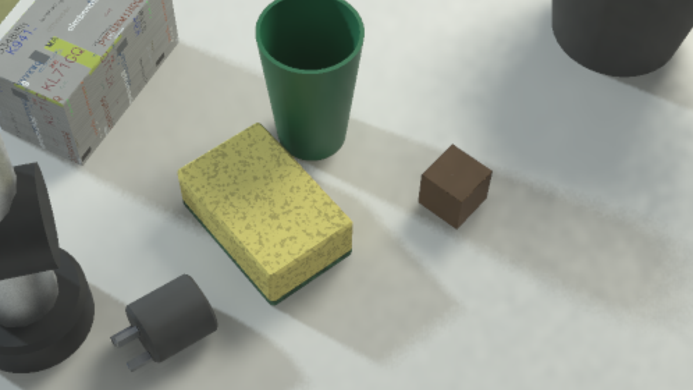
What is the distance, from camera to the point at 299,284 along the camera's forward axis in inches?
30.32

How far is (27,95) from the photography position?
78.2 cm

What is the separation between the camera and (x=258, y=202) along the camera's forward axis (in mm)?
765

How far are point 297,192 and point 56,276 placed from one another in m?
0.17

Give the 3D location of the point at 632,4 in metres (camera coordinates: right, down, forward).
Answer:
(0.200, -0.133, 0.796)

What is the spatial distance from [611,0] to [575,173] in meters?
0.13

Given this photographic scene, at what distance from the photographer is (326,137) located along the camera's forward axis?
0.81m

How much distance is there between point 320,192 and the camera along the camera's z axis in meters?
0.77

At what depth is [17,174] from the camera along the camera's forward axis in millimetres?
648

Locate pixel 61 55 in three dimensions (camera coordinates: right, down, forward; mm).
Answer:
(-196, -96, 792)

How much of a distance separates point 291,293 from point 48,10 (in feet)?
0.87

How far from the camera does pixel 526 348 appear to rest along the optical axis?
752mm

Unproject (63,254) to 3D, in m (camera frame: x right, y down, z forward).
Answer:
(-0.185, 0.039, 0.747)

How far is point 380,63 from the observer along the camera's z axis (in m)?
0.89

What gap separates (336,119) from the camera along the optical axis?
0.79m
